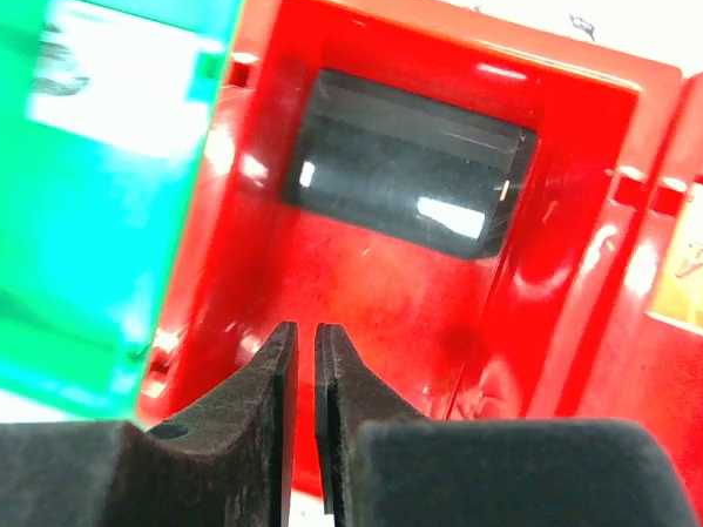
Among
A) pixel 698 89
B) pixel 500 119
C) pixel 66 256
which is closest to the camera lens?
pixel 698 89

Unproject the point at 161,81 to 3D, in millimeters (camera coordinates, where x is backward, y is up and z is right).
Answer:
(-214, 77, -81)

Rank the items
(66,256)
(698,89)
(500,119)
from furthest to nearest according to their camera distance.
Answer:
(66,256) → (500,119) → (698,89)

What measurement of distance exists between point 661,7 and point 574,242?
12.4 centimetres

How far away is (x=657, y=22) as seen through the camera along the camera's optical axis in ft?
0.679

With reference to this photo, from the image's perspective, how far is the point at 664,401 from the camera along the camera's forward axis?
0.220 m

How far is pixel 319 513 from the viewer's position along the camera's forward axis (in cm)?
23.7

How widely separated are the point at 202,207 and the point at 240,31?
50 millimetres

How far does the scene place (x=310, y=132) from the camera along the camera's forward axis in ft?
0.684

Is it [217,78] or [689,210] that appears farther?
[689,210]

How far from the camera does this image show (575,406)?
0.477ft

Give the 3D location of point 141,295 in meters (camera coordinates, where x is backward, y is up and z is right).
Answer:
(-0.227, -0.014, -0.096)

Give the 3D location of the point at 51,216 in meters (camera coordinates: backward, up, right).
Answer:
(-0.225, 0.021, -0.137)

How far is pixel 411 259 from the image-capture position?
21.7 cm

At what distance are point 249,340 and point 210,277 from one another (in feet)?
0.255

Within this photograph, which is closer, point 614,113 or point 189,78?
point 614,113

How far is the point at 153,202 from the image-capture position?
222 mm

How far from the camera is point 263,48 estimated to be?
0.140 m

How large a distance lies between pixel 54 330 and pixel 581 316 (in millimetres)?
213

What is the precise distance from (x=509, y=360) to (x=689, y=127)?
0.085m

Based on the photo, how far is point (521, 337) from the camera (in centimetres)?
17.0

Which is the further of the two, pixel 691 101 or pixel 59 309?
pixel 59 309
